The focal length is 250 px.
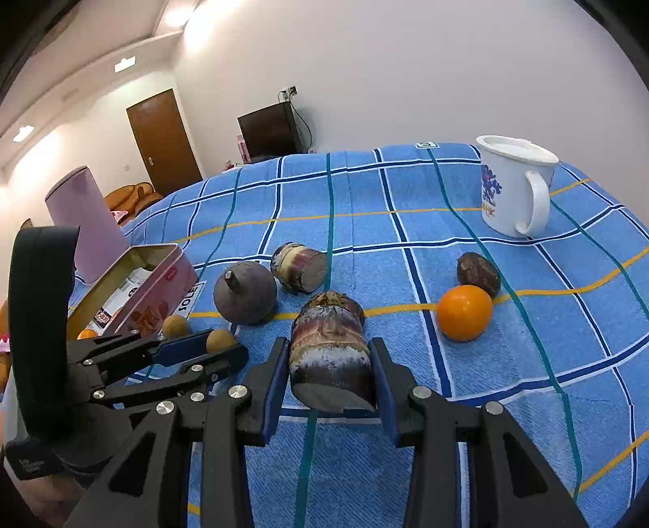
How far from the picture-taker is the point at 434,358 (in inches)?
5.50

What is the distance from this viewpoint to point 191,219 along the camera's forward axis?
36.2cm

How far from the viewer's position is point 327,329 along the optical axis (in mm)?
104

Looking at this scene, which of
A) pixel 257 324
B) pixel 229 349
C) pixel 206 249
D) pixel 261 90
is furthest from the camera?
pixel 261 90

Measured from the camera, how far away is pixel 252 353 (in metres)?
0.171

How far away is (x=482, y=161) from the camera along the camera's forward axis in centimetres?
20.5

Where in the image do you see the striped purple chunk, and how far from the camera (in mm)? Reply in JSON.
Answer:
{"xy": [331, 358], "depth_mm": 95}

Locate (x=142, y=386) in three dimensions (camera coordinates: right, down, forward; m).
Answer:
(-0.091, 0.052, 0.089)

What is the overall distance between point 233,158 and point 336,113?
5.896ft

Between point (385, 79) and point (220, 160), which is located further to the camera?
point (220, 160)

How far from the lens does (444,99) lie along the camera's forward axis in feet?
2.758

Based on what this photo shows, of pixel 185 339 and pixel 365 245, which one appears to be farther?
pixel 365 245

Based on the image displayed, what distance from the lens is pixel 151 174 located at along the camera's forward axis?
307.1 centimetres

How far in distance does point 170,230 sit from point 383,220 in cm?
35.6

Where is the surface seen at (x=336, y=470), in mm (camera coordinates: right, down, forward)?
(4, 97, 100)

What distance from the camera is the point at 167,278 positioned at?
8.68 inches

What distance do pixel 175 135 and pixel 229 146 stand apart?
1.687 m

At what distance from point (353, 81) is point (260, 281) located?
1.473 meters
